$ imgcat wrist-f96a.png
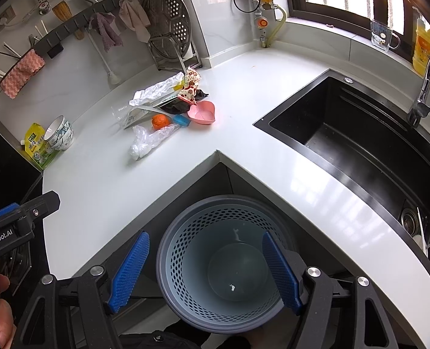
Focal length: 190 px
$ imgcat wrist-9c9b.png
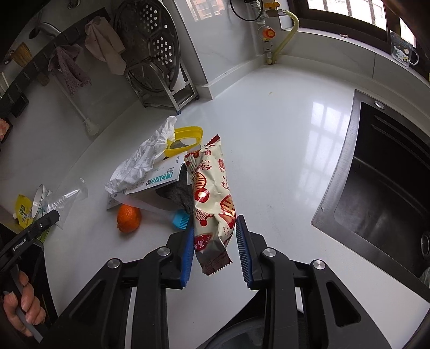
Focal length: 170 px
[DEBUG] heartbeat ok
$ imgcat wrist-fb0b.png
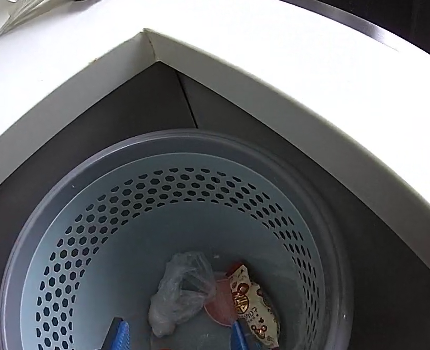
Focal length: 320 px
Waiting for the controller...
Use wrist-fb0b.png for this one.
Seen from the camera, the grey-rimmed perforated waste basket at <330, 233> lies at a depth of 188 mm.
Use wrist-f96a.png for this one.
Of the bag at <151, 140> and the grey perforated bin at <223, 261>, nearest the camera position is the bag.
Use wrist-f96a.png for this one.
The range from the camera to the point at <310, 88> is 423 mm.
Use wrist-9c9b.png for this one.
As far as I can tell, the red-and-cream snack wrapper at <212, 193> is 114 mm from the camera.
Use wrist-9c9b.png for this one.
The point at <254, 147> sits 264 mm from the camera.
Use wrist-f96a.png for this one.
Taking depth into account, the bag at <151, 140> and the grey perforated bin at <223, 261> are 394 mm apart.
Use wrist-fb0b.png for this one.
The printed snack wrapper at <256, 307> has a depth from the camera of 371 mm.
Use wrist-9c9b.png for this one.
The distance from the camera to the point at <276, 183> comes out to 219 mm.
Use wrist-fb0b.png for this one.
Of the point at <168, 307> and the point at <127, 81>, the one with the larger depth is the point at <168, 307>.
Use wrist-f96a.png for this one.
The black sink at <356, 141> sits 511 mm from the camera.
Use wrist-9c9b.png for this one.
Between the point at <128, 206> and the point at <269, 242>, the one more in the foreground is the point at <269, 242>.
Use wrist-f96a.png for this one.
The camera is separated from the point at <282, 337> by 617 mm.
